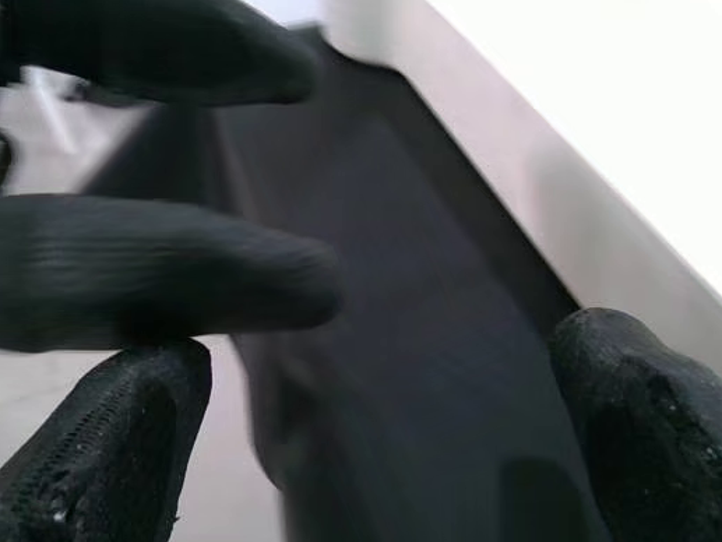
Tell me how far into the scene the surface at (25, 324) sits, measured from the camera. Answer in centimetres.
7.7
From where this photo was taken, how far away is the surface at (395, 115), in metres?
0.240
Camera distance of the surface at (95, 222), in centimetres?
8.0
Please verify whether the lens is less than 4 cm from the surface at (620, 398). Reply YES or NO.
NO
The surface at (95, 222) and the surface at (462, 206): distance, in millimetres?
143
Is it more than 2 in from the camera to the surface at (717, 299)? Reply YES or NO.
YES
